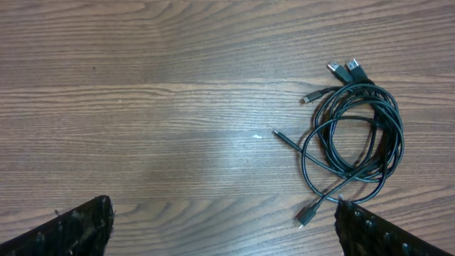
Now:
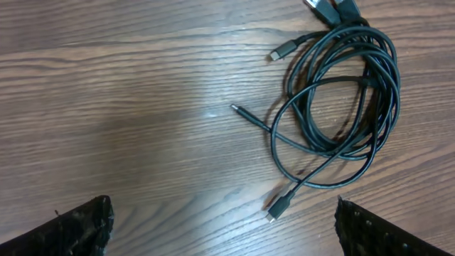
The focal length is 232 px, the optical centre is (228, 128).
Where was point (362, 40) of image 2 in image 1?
[370, 94]
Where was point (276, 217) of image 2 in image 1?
[303, 225]
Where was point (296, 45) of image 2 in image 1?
[321, 93]
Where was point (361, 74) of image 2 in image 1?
[372, 118]
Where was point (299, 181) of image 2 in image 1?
[323, 196]
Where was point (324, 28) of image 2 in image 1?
[342, 84]
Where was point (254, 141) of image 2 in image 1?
[288, 160]
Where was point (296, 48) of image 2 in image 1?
[321, 96]
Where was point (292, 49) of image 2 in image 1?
[319, 96]
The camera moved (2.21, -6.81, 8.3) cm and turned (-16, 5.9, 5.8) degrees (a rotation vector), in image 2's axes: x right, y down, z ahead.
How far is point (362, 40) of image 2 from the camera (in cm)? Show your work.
Match in image 1: (370, 94)
Lens distortion: small
Without the rotation = (370, 94) rotated by (16, -5.9, -5.8) degrees = (342, 13)
Shift in y = 13 − 40 = -27 px
Pixels from centre = 13 − 128 = -115 px
Depth = (focal length × move down − pixels from centre × move ahead) / shift = (232 × (-6.81) − (-115) × 8.3) / (-27) = (-1579.92 − (-954.5)) / (-27) = -625.42 / (-27) = 23.2 cm
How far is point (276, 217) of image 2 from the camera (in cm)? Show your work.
Match in image 1: (303, 225)
Lens distortion: small
Without the rotation = (303, 225) rotated by (16, -5.9, -5.8) degrees = (279, 148)
Shift in y = 148 − 217 = -69 px
Pixels from centre = 148 − 128 = 20 px
Depth = (focal length × move down − pixels from centre × move ahead) / shift = (232 × (-6.81) − 20 × 8.3) / (-69) = (-1579.92 − 166) / (-69) = -1745.92 / (-69) = 25.3 cm
